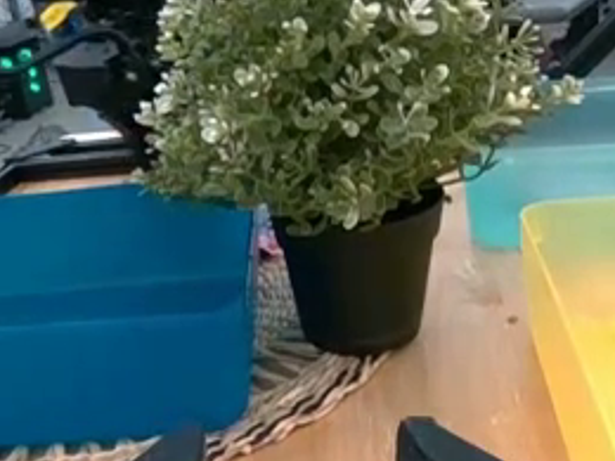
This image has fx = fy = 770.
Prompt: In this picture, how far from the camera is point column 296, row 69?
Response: 0.316 meters

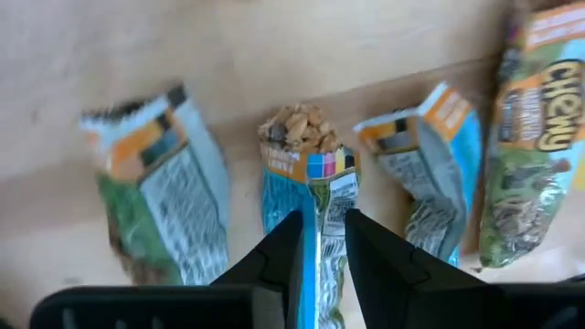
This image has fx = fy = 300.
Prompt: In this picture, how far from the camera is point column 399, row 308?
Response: 0.063 meters

